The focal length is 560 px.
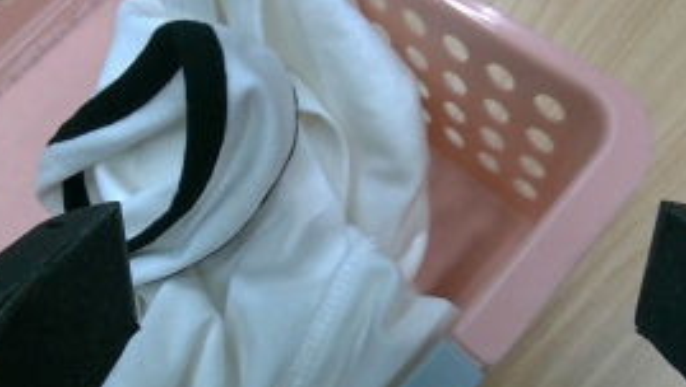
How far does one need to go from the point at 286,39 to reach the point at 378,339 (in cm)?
9.0

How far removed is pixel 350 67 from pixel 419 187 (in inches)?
1.56

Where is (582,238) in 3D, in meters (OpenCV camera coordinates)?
(0.048, 0.009, 0.112)

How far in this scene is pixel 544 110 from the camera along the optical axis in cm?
14.1

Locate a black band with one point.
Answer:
(205, 103)

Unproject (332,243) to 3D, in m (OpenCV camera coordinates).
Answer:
(-0.003, 0.014, 0.155)

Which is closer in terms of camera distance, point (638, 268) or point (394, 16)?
point (394, 16)

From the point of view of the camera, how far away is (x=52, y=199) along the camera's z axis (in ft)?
0.608

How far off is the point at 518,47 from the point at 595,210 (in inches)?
1.74

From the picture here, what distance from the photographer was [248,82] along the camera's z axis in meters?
0.131

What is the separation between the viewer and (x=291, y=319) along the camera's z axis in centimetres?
13.8

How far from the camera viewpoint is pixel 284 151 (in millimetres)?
142

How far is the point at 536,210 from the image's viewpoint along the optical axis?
184mm

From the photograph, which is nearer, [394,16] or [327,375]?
[327,375]

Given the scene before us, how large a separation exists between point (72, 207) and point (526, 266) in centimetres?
14.6

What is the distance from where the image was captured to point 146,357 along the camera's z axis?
0.135 m

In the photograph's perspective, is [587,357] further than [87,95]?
No

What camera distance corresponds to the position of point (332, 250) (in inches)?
6.01
